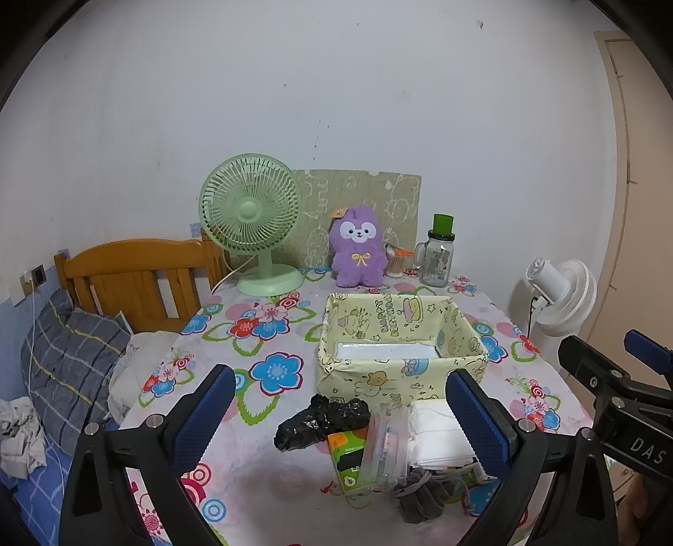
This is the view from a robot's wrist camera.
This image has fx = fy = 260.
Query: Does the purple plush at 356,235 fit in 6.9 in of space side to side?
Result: Yes
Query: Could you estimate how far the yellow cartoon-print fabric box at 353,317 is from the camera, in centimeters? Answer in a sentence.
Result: The yellow cartoon-print fabric box at 353,317 has a depth from the camera of 40.2 cm.
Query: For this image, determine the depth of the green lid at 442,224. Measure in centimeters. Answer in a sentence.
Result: From the viewpoint of this photo, the green lid at 442,224 is 59.5 cm away.
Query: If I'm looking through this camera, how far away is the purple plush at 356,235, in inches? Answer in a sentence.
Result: Relative to the camera, the purple plush at 356,235 sits at a depth of 25.1 in.
